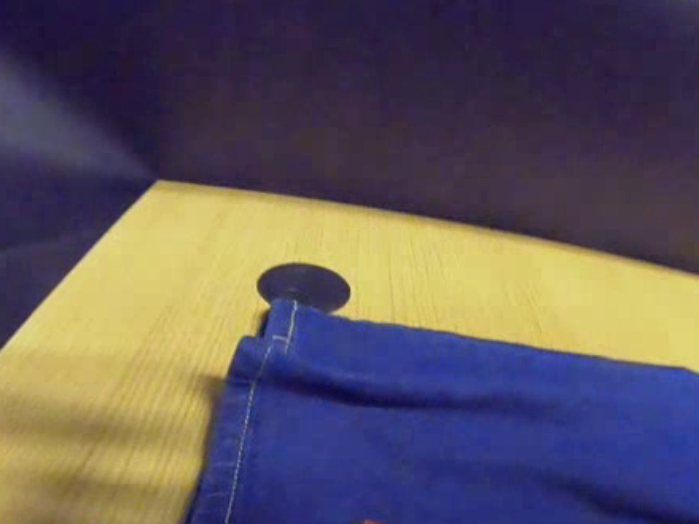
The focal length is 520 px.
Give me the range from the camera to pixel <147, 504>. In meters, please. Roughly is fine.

0.16 m

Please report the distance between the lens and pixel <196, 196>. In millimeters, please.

405 mm

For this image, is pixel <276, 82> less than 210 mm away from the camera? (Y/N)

N

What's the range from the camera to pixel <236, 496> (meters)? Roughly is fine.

0.16 m

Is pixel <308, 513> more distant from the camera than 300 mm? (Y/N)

N

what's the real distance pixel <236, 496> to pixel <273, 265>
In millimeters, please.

191 mm

